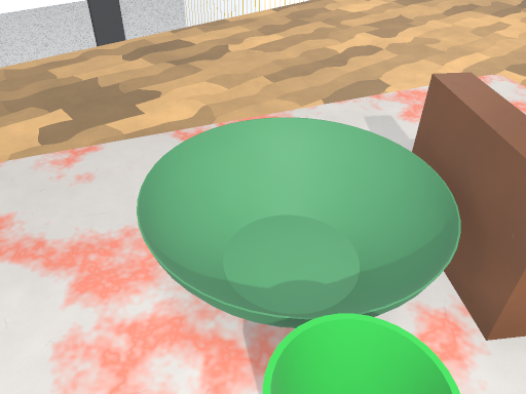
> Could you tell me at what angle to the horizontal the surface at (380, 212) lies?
Roughly 46°
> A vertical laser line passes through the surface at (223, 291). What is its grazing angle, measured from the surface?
Roughly 47°
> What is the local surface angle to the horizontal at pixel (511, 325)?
Roughly 90°
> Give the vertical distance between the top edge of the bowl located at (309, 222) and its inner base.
Roughly 62 millimeters
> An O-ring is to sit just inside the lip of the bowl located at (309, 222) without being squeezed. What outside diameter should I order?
Roughly 198 millimeters
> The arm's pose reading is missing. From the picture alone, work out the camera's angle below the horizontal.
Roughly 38°
